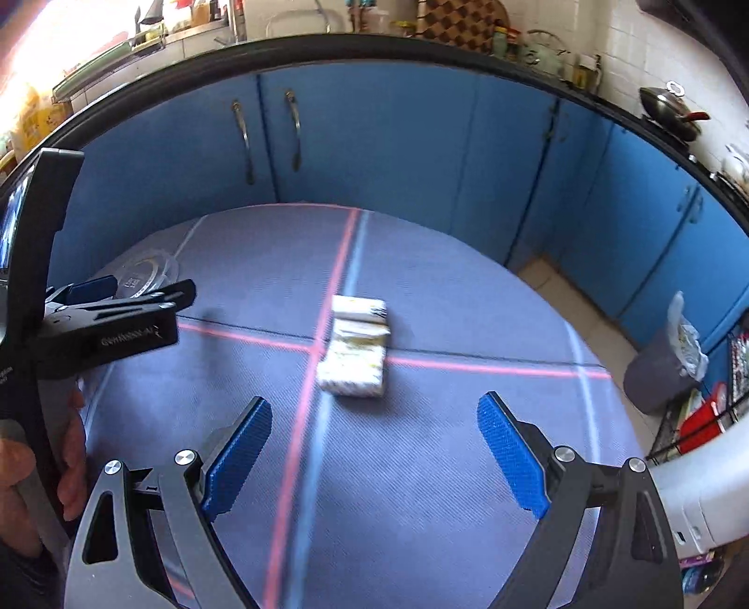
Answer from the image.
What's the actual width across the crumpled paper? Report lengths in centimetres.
Around 3.2 cm

